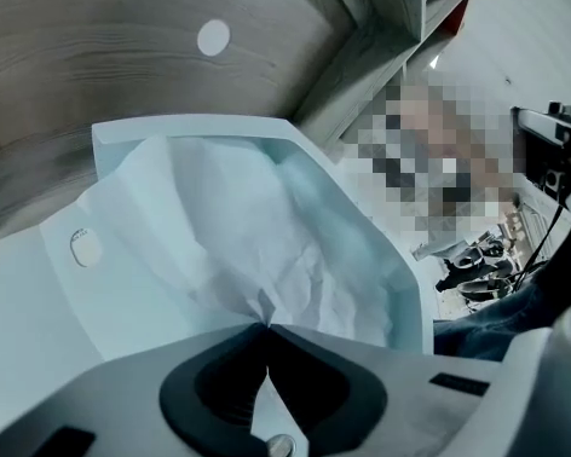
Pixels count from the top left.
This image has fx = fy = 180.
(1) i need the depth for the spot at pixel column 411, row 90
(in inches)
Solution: 18.4 in
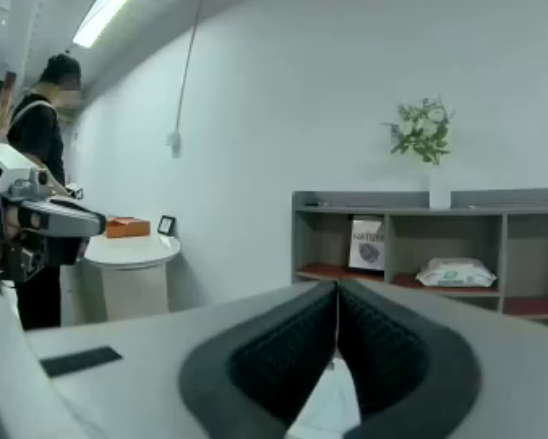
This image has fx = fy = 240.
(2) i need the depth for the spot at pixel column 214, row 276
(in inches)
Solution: 51.9 in
